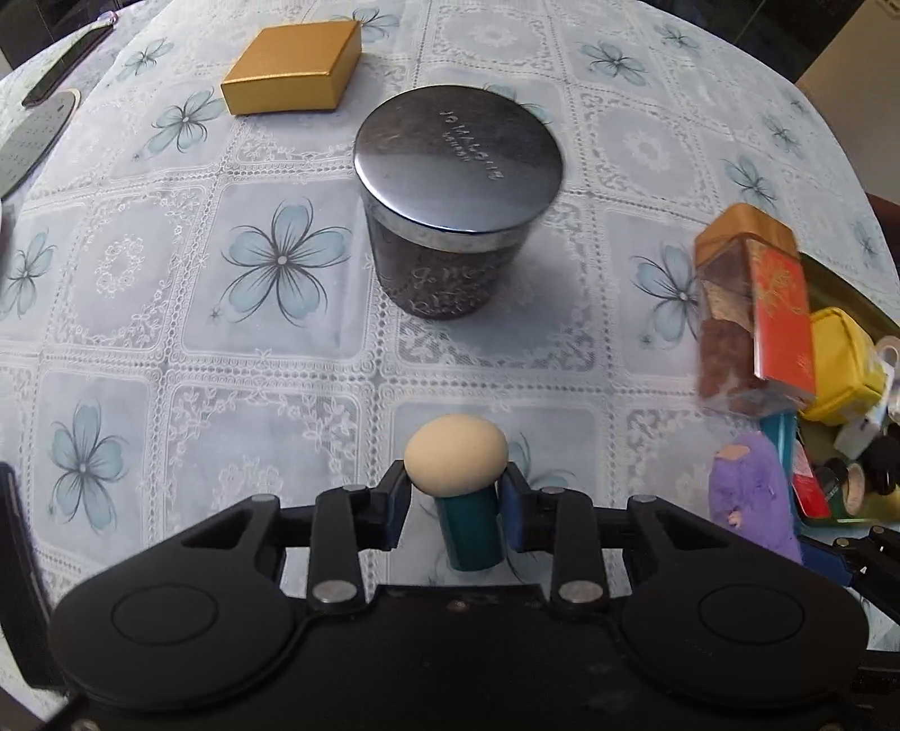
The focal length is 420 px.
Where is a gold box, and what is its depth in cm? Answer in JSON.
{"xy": [301, 67], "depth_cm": 21.7}
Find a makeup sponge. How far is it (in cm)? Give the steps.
Pixel: (460, 452)
Opposite edges: (405, 468), (506, 440)
Apparent size = sqrt((506 - 405)^2 + (468 - 440)^2) = 105 px
Real size: about 3.6 cm
Depth = focal length * real size / apparent size = 420 * 3.6 / 105 = 14.4 cm
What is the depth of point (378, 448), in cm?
20.3
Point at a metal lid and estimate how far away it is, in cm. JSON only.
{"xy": [451, 158], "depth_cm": 13.9}
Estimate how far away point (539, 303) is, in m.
0.23
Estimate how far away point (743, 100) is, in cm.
34.8
